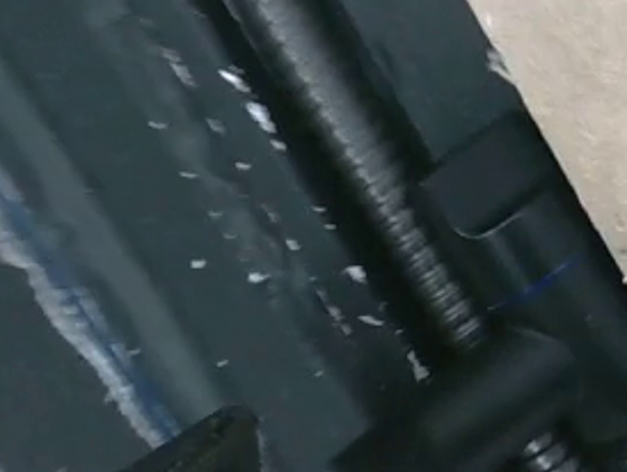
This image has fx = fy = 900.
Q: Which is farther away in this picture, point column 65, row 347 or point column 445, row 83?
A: Point column 65, row 347
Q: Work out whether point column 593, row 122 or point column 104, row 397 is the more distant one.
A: Point column 104, row 397
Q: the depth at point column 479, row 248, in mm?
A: 153 mm
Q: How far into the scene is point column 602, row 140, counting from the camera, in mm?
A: 138 mm
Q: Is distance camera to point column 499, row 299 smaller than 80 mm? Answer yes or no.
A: No
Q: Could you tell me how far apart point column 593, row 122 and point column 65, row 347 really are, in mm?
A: 119 mm
